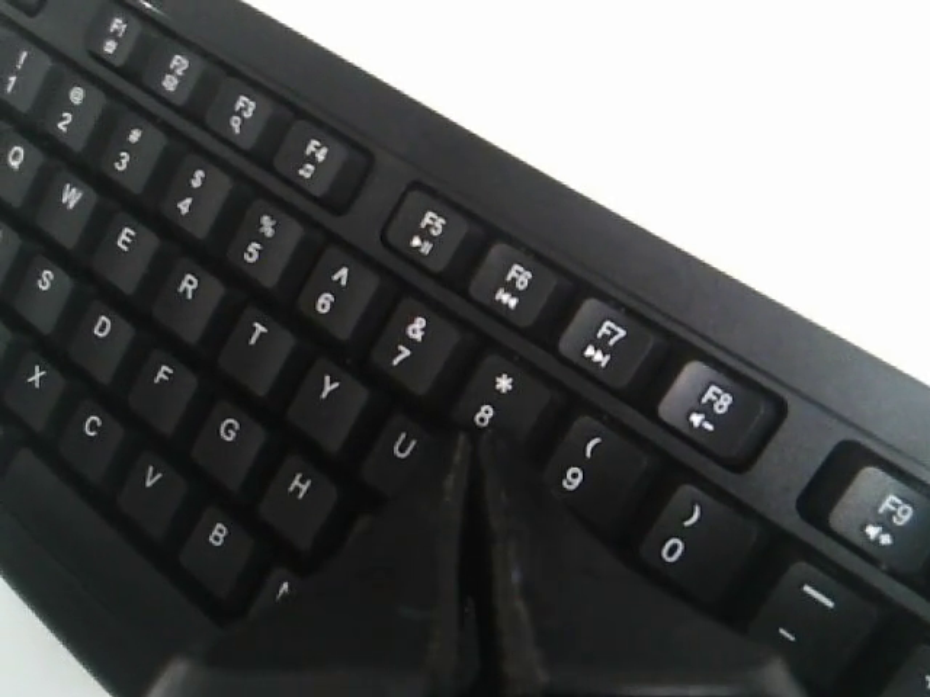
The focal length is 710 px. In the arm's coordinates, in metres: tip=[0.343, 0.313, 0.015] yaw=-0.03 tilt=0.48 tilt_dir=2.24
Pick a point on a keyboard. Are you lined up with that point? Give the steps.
Keyboard: at (276, 276)
Where the gripper would land: (484, 510)
Error right in the image ≈ -0.044 m
Error up in the image ≈ 0.041 m
Image right, in the arm's axes = (cos(yaw), sin(yaw)) = (cos(-0.03), sin(-0.03)) = (1.000, -0.030)
Image up, in the arm's axes = (-sin(yaw), cos(yaw)) = (0.030, 1.000)
Move = error right × image right + error up × image up = -0.044 × (1.000, -0.030) + 0.041 × (0.030, 1.000) = (-0.043, 0.042) m
New position = tip + move = (0.343, 0.313) + (-0.043, 0.042) = (0.300, 0.355) m
Length of the move = √((-0.043)² + 0.042²) = 0.060 m
Lined up (within 0.02 m)? 0.060 ≥ 0.02, so no
